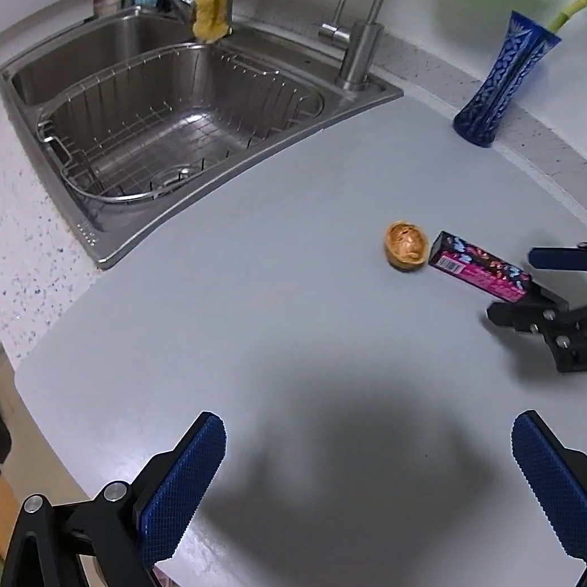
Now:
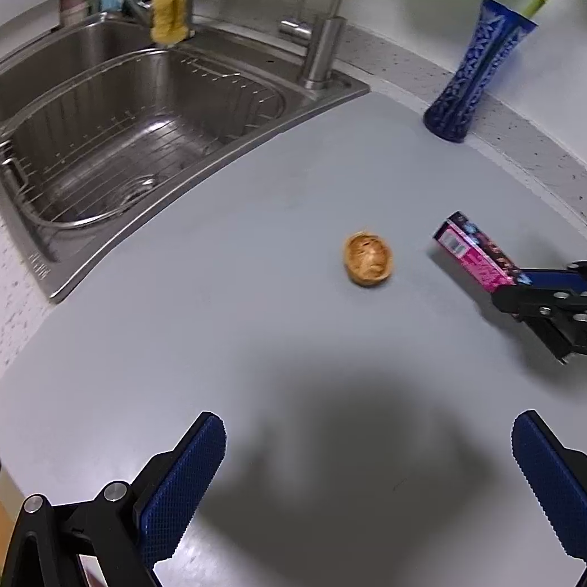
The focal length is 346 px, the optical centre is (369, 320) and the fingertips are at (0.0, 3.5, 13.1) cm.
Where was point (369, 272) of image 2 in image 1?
[407, 257]
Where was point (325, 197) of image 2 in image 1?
[365, 190]
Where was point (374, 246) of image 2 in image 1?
[412, 234]
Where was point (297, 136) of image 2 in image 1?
[334, 134]
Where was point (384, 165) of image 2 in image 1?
[418, 165]
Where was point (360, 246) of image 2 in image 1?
[399, 234]
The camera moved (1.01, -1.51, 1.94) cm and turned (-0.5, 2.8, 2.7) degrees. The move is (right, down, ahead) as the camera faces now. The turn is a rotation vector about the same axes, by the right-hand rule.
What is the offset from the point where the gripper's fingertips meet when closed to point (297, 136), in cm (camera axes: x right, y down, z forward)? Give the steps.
Same point in image 1: (334, 134)
Lens distortion: too large to triangulate
Estimated depth ≈ 27.8 cm
Right of the camera ≈ -6.6 cm
Down from the camera ≈ -16.8 cm
Offset = (right, down, depth) − fingertips = (-6.6, -16.8, 27.8) − (0.0, 3.5, 13.1) = (-6.6, -20.3, 14.7) cm
Between the fingers? no
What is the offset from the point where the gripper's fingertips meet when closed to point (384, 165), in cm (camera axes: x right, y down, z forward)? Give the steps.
Same point in image 1: (418, 165)
Lens distortion: significant, but it mostly cancels in the depth
Without the rotation = (418, 165) rotated by (0.5, -2.8, -2.7) degrees = (394, 160)
Parallax in x = 394 − 384 = 10 px
Pixels from centre = 394 − 369 = 25 px
Depth = (focal length × move right − pixels from centre × move ahead) ÷ parallax = (346 × 1.01 − 25 × 1.94) ÷ 10 = (349.46 − 48.5) ÷ 10 = 300.96 ÷ 10 = 30.1 cm
Right of the camera ≈ 1.4 cm
Down from the camera ≈ -14.5 cm
Offset = (right, down, depth) − fingertips = (1.4, -14.5, 30.1) − (0.0, 3.5, 13.1) = (1.4, -18.0, 17.0) cm
Between the fingers? no
